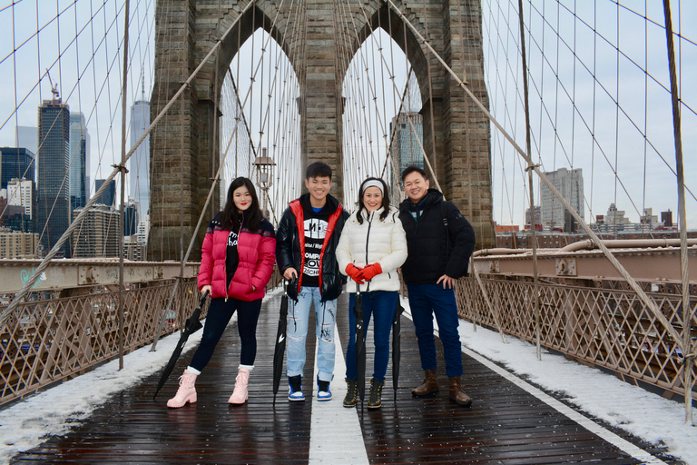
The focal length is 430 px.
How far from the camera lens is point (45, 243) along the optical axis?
5.85 metres

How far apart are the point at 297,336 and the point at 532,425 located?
1126mm

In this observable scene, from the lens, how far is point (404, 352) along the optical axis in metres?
3.41

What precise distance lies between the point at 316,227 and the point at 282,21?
42.5 ft

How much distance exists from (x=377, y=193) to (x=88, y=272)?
8.64 ft

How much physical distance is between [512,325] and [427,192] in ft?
7.61

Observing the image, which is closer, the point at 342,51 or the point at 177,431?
the point at 177,431

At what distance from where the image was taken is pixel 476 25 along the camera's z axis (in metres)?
11.8

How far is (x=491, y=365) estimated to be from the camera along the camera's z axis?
2908 millimetres

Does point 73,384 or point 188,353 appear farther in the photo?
point 188,353

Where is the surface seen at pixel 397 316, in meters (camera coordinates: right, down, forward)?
(0.24, 0.41, 2.12)

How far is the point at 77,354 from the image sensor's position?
289 cm

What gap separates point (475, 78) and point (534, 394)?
10.8 meters

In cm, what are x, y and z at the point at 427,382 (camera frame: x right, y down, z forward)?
(41, 79, 227)

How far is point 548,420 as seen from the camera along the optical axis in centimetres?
187

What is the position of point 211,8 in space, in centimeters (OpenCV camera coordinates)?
(-390, -639, 1230)

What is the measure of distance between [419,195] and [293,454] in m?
1.34

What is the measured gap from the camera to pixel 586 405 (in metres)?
2.03

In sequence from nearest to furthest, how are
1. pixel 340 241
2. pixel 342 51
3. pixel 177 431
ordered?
pixel 177 431 → pixel 340 241 → pixel 342 51

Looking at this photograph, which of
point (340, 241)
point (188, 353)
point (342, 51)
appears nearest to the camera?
point (340, 241)

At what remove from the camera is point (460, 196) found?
11.5m

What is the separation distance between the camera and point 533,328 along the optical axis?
157 inches

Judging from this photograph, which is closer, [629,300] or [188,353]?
[629,300]
